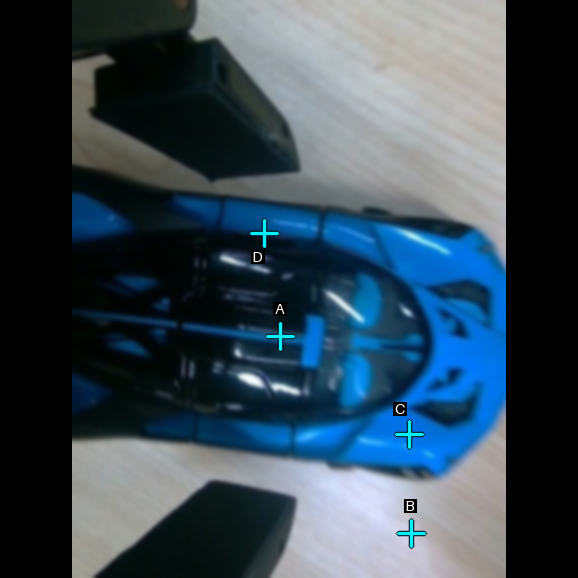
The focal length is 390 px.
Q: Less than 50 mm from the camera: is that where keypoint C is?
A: no
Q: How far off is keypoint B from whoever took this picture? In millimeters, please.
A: roughly 124 mm
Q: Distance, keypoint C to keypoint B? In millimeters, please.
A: roughly 50 mm
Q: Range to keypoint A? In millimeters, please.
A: roughly 87 mm
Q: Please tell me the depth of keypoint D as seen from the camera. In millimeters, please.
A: roughly 99 mm
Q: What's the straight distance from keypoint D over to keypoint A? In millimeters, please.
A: roughly 28 mm
